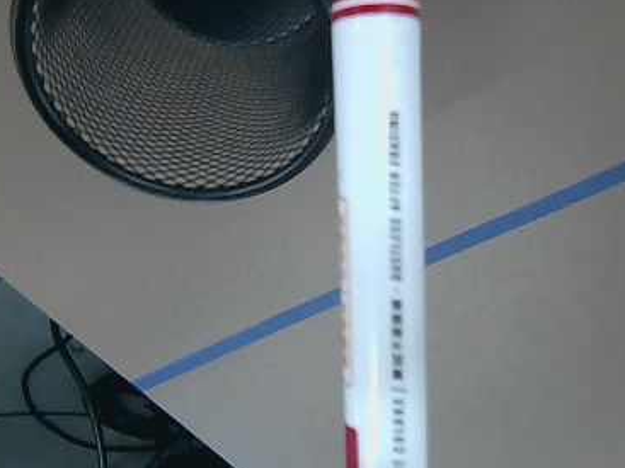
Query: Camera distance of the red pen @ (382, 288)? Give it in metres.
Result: 0.121 metres.
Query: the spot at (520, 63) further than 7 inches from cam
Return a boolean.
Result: True
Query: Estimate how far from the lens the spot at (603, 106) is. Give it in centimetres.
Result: 32.7 centimetres.
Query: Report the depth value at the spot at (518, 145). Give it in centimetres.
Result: 34.2 centimetres.
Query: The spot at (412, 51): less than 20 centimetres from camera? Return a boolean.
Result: True
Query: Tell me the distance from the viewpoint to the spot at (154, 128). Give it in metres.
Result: 0.261 metres.
